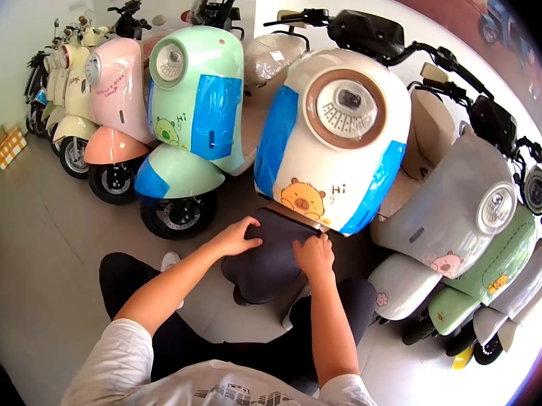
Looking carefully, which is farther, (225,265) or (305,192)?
(225,265)

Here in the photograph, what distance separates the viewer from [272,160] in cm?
52.4

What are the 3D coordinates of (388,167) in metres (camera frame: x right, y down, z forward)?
(0.274, -0.082, 0.432)

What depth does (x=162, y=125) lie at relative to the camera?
601mm

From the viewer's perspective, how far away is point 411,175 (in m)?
0.886

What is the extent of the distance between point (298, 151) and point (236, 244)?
0.256 m

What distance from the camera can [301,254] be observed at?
1.517ft

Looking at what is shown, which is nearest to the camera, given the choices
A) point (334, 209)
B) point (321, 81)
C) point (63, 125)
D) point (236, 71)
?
point (321, 81)

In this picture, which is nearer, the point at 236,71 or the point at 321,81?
the point at 321,81

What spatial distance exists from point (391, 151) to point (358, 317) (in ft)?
1.304

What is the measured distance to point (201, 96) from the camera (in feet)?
1.776

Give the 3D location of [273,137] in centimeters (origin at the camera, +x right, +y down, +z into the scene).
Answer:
(0.8, -16.2, 50.5)

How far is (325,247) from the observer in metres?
0.475

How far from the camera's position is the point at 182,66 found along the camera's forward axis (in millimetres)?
464

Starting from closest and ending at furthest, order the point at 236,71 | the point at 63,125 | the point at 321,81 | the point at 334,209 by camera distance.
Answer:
the point at 321,81
the point at 334,209
the point at 236,71
the point at 63,125

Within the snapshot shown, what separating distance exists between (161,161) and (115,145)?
0.426 metres

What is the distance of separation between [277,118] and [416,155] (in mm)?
793

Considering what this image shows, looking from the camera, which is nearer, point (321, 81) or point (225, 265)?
point (321, 81)

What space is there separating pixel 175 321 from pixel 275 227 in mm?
404

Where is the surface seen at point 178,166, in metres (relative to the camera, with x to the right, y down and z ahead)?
(-0.344, -0.141, 0.736)

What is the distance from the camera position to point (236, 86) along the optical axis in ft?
1.878

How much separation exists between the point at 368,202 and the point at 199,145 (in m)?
0.527

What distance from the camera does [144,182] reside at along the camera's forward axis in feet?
2.313
